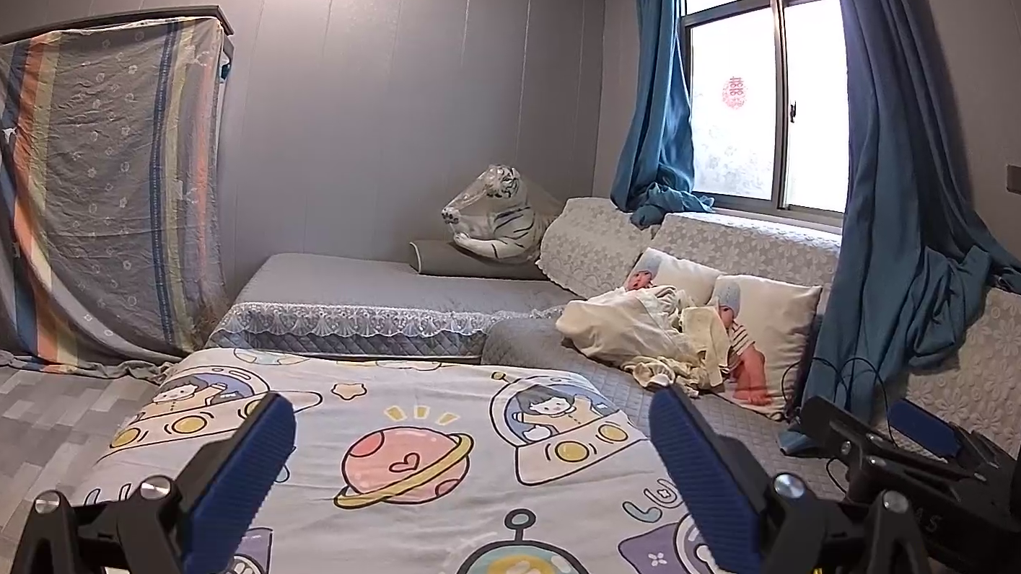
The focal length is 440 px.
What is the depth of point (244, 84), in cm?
203.4
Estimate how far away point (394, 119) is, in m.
2.35
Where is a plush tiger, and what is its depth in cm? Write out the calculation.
Pixel: (493, 221)
Edge pixels: (471, 184), (521, 260)
Span in the image = sqrt((521 - 471)**2 + (260 - 184)**2) = 91 px
Physical span ~ 49.7 cm
Distance = focal length * physical span / span in the image = 440 * 49.7 / 91 = 240.3 cm
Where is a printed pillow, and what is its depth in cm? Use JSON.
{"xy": [765, 315], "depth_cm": 103.9}
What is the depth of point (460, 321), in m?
1.60
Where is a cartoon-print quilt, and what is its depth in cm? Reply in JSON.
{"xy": [465, 539], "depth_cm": 37.2}
